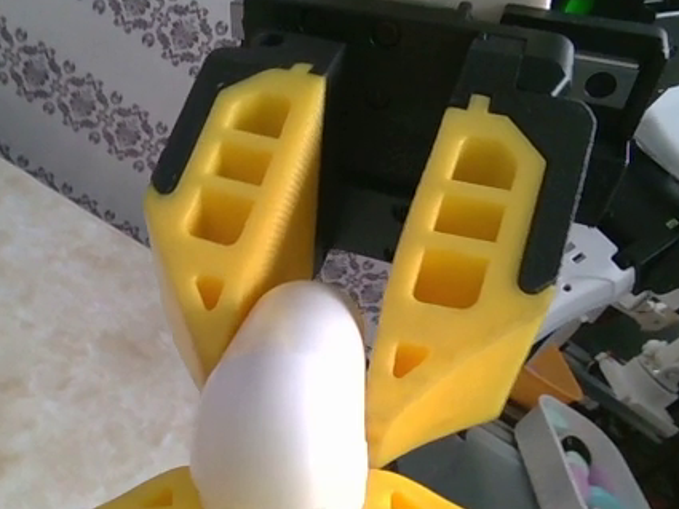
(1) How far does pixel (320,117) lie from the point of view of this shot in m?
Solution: 0.129 m
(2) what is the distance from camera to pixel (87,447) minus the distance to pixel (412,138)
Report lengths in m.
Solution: 0.296 m
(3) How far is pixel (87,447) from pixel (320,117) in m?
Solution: 0.407 m
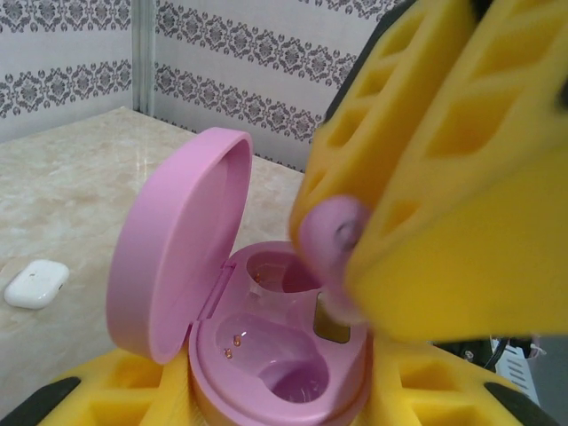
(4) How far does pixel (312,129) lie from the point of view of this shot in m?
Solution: 0.773 m
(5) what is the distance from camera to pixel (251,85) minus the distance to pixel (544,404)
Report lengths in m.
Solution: 0.388 m
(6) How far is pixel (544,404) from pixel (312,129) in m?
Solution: 0.600 m
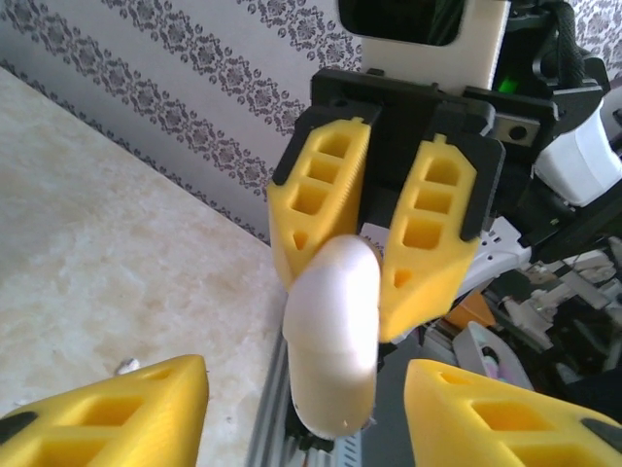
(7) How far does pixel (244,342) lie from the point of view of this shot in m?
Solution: 0.525 m
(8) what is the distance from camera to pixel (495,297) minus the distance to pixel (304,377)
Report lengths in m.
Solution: 1.210 m
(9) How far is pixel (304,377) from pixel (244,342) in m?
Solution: 0.455 m
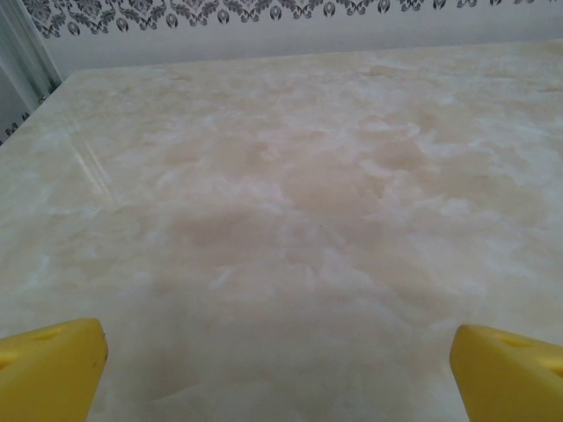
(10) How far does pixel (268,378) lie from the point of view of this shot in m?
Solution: 0.158 m
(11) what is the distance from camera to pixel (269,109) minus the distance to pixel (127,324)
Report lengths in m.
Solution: 0.141 m
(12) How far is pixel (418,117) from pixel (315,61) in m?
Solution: 0.151 m
